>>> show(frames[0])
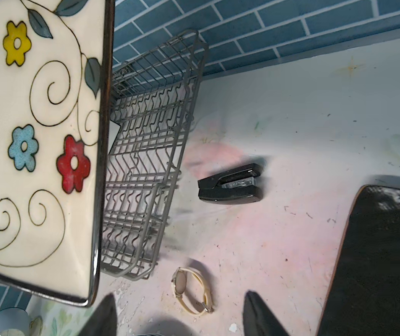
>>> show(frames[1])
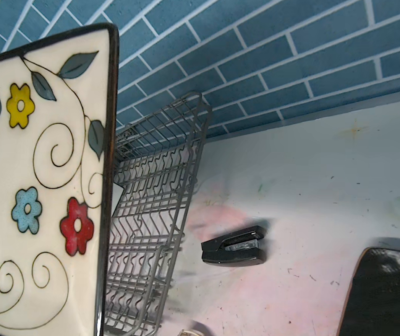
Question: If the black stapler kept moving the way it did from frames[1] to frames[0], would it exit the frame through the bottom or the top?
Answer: the top

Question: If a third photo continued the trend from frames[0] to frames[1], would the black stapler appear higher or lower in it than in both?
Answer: lower

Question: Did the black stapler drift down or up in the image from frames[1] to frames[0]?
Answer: up

